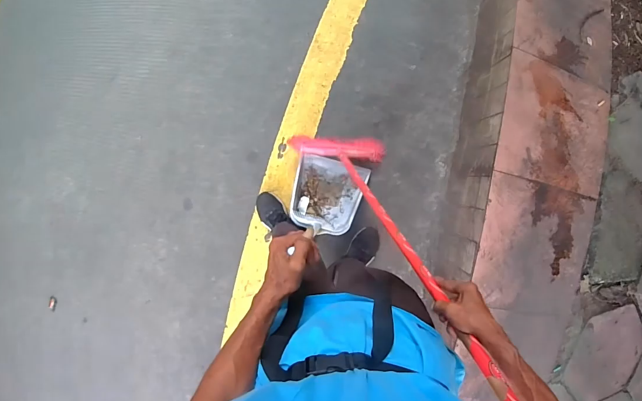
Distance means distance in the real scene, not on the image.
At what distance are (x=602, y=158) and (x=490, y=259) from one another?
1.798 feet

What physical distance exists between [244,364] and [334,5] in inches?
54.15

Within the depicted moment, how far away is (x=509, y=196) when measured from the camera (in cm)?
92.7

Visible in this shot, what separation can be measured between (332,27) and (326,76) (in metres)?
0.219

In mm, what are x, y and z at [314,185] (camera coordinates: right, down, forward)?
(-23, -57, 1351)

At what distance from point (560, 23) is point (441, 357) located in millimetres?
1096

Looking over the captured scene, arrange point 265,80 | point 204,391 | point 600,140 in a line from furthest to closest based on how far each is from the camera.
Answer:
point 265,80 → point 600,140 → point 204,391

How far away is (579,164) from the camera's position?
90.9 centimetres

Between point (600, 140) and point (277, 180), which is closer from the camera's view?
point (600, 140)

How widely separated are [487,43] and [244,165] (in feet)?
3.343

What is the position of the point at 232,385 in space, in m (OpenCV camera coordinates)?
(-0.121, 0.237, 0.417)

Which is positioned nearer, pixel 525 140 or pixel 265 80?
pixel 525 140

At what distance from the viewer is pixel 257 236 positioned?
1368 mm

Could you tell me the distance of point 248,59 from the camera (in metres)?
1.360

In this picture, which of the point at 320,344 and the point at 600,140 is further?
the point at 600,140

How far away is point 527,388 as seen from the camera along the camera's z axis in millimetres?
381

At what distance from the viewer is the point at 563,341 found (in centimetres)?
93.3

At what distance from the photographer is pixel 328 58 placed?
1337 mm

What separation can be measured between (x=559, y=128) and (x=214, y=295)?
4.624 feet

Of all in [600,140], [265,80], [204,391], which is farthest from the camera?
[265,80]

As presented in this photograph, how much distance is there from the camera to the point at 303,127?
134.9 centimetres

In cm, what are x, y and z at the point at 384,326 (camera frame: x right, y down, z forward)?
(9.2, 18.4, 50.1)

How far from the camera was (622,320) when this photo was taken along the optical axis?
906 mm
